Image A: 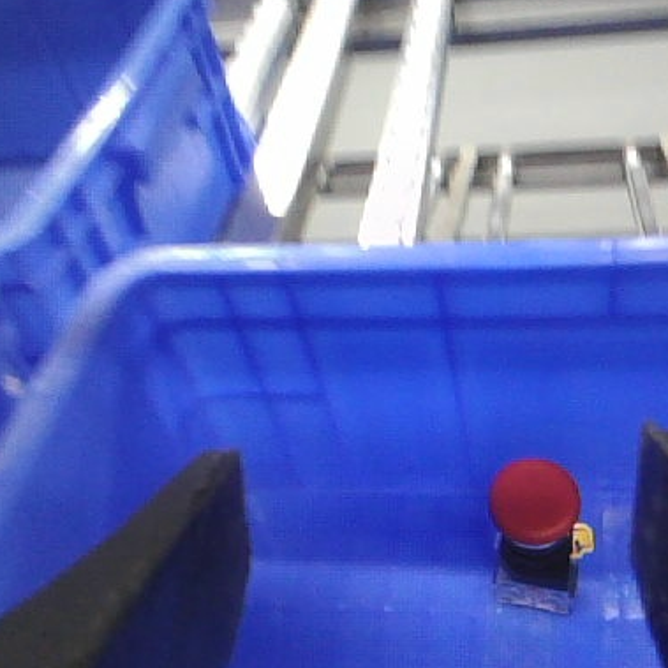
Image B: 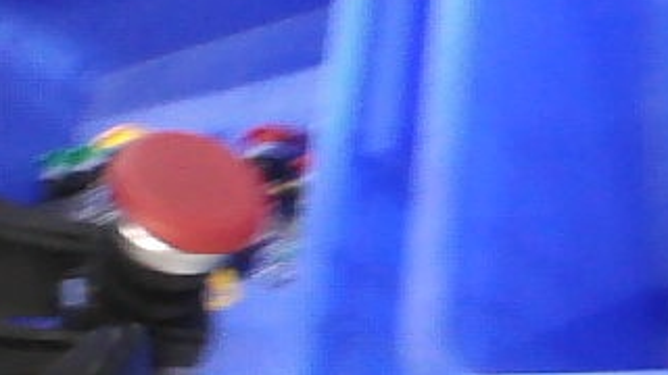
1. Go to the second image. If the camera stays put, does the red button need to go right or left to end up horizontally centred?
right
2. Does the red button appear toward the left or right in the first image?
right
